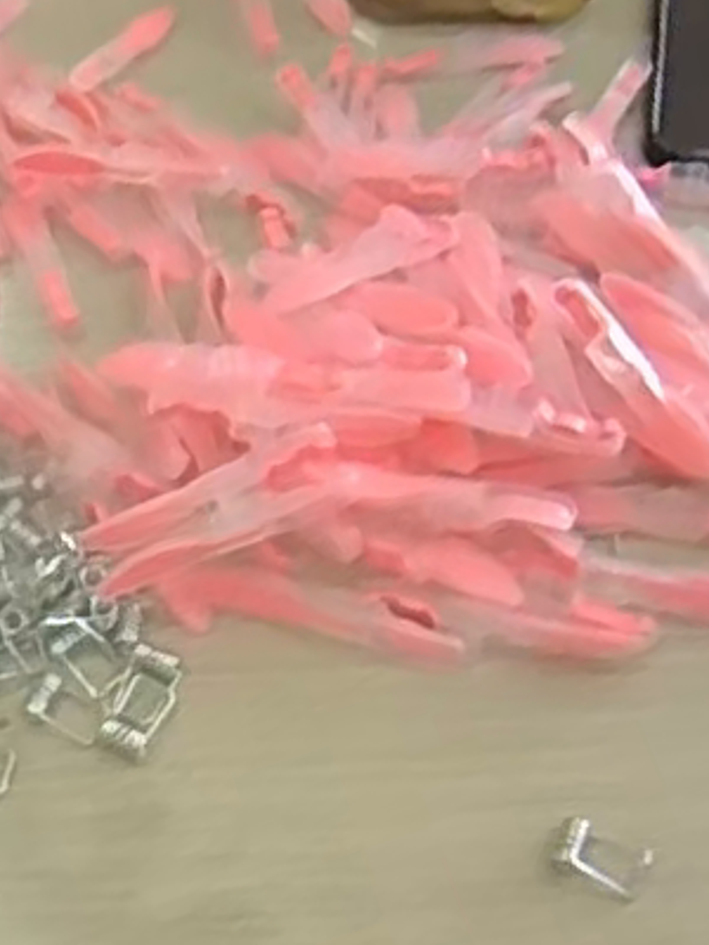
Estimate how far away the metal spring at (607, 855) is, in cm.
34.5
